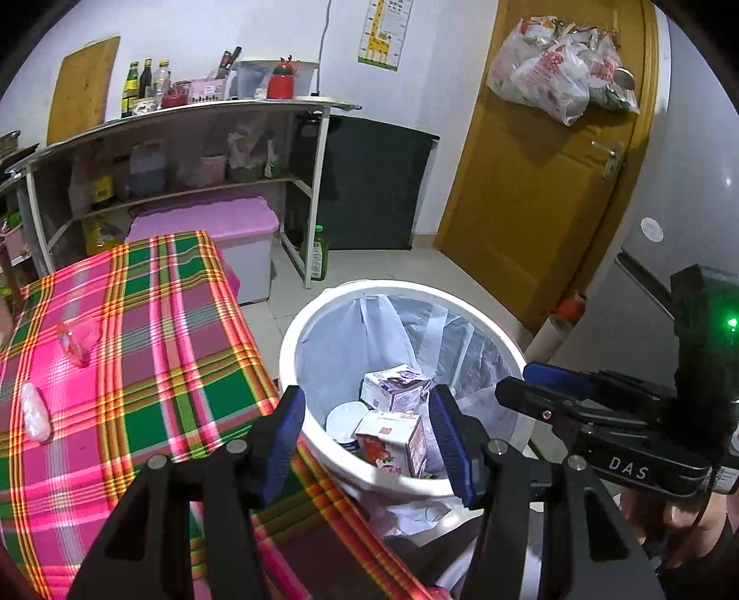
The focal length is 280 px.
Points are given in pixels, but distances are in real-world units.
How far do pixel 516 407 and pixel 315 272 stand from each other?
3.522ft

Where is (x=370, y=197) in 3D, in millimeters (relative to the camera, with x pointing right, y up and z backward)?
(27, 575, -1281)

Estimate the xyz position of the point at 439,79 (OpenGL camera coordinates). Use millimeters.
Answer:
(385, 1238, -1054)

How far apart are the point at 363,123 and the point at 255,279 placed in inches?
31.97

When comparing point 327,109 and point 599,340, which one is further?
point 327,109

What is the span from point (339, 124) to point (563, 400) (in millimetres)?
1255

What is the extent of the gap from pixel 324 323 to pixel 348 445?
124 mm

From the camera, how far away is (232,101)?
0.539 metres

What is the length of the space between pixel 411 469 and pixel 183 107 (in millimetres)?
894

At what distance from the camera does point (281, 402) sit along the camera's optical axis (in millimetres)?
101

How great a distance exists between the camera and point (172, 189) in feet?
2.690

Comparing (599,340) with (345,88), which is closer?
(599,340)

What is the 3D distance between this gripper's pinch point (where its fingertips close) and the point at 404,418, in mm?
123

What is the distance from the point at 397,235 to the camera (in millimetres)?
1486

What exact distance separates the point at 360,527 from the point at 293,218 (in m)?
1.255

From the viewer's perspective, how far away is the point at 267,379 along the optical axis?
0.214 metres

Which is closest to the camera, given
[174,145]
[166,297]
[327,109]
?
[166,297]

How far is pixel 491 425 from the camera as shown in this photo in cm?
26.4

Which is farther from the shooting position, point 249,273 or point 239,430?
point 249,273

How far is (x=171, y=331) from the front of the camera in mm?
222

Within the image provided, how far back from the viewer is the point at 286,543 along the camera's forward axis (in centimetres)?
12.3

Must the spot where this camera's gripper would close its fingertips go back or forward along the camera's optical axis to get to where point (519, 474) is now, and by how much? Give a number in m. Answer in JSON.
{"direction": "back", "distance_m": 0.071}

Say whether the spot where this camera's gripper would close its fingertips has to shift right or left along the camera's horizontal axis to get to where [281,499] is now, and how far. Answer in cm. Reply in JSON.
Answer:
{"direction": "left", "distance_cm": 5.1}

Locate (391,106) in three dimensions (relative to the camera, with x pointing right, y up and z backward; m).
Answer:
(0.134, 1.073, -1.149)

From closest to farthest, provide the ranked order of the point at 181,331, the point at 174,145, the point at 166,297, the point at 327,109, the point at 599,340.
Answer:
the point at 181,331 < the point at 166,297 < the point at 599,340 < the point at 327,109 < the point at 174,145

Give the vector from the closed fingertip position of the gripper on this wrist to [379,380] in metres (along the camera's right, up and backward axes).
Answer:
(0.017, -0.038, -0.190)

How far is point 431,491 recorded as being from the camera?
15.5 cm
